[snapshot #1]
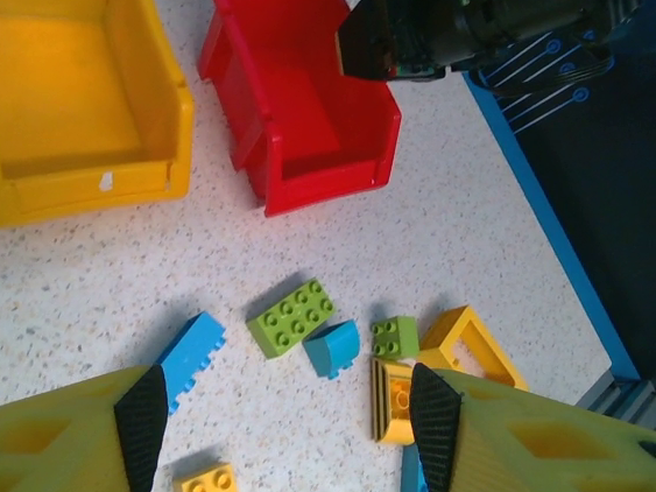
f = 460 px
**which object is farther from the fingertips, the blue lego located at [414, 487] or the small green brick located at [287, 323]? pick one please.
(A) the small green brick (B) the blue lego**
B

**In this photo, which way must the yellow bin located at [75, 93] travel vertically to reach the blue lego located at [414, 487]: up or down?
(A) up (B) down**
B

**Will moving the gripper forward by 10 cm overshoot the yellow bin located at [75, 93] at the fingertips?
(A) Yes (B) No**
B

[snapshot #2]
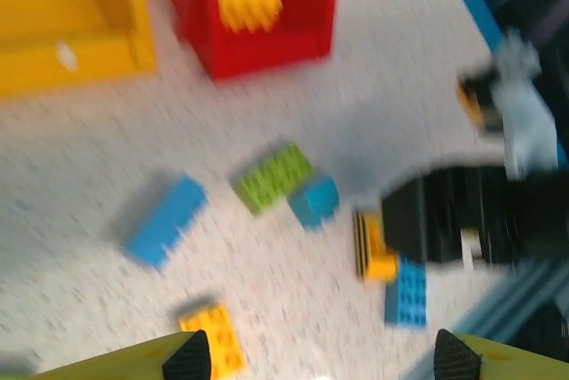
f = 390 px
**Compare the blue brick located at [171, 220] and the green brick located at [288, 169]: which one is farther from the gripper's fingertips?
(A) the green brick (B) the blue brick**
A

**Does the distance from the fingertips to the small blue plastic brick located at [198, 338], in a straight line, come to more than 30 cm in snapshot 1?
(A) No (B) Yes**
A

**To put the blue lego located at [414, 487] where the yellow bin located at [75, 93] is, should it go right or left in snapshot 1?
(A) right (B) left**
B

